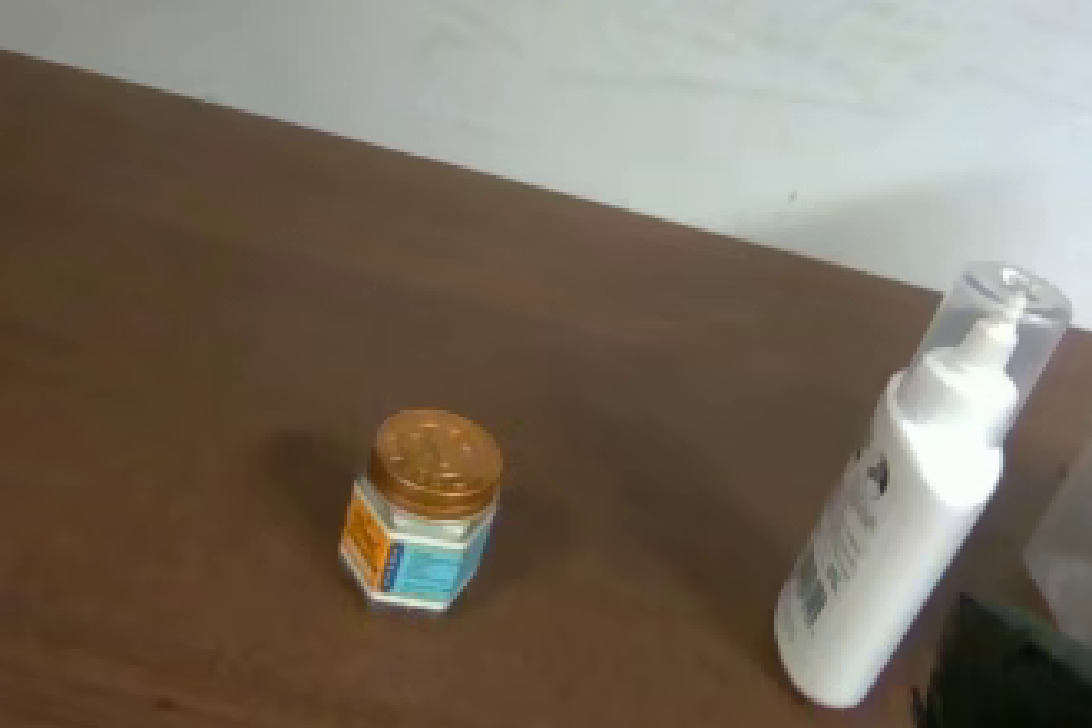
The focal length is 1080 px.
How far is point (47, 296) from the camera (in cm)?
44.0
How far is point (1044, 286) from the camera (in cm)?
28.7
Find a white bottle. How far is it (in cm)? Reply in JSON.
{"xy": [921, 478], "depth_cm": 29.0}
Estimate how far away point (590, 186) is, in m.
0.64
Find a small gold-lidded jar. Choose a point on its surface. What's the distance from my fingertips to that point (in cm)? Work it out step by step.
Where the fingertips would meet: at (413, 657), depth ≈ 9.5 cm
Small gold-lidded jar: at (421, 511), depth ≈ 31.1 cm
Ahead = object depth − fingertip depth = 31.1 − 9.5 = 21.6 cm
Right of the fingertips ≈ 0.0 cm
Down from the fingertips ≈ 3.4 cm
Straight-line distance = √(ahead² + right² + down²) = √(21.6² + 0.0² + 3.4²) = 21.9 cm
